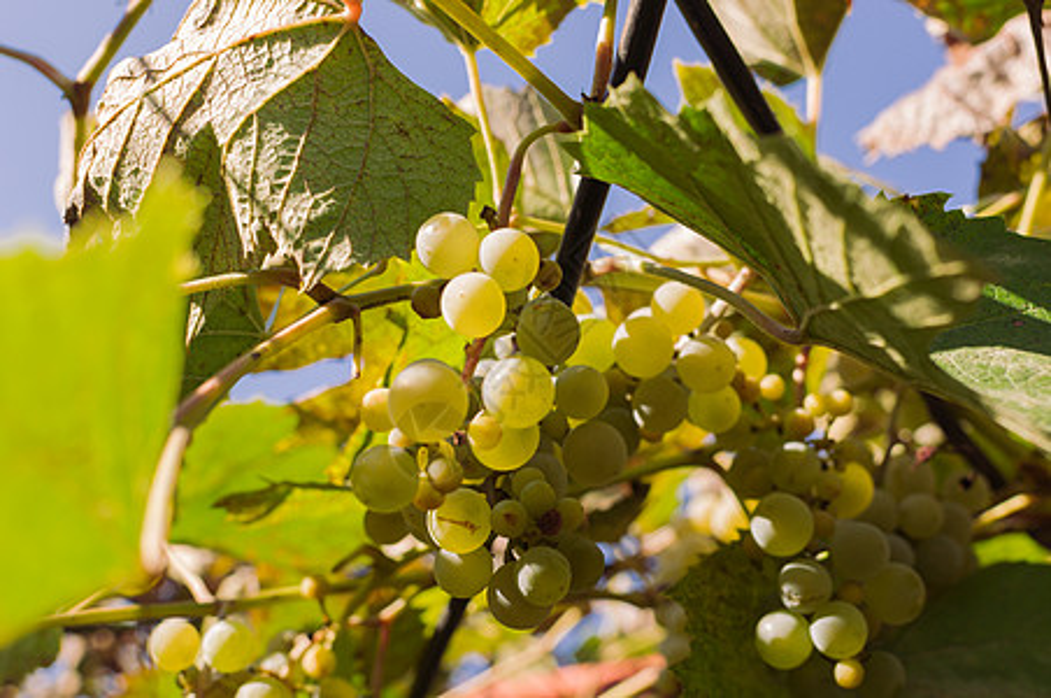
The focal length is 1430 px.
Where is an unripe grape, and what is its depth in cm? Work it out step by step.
Pixel: (447, 245)
Endpoints: (424, 222), (473, 266)
Size in the image = sqrt((473 - 424)^2 + (266 - 222)^2) = 66 px
Physical size: about 1.2 cm
Distance from the camera = focal length * physical size / size in the image = 1430 * 1.2 / 66 = 26.0 cm
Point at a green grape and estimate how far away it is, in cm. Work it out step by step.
Pixel: (429, 401)
Endpoints: (424, 440), (431, 359)
Size in the image = sqrt((431 - 424)^2 + (440 - 359)^2) = 81 px
Physical size: about 1.4 cm
Distance from the camera = focal length * physical size / size in the image = 1430 * 1.4 / 81 = 24.7 cm
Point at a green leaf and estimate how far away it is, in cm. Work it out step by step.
Pixel: (791, 231)
Endpoints: (591, 105), (968, 394)
Size in the image = sqrt((968 - 591)^2 + (394 - 105)^2) = 475 px
Physical size: about 8.2 cm
Distance from the camera = focal length * physical size / size in the image = 1430 * 8.2 / 475 = 24.7 cm
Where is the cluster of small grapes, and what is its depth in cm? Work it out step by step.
Pixel: (531, 419)
Endpoints: (429, 540), (666, 285)
Size in the image = sqrt((666 - 429)^2 + (540 - 285)^2) = 348 px
Physical size: about 6.6 cm
Distance from the camera = focal length * physical size / size in the image = 1430 * 6.6 / 348 = 27.1 cm
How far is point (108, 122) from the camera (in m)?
0.30
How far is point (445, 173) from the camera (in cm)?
29.2
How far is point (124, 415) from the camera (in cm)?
16.8
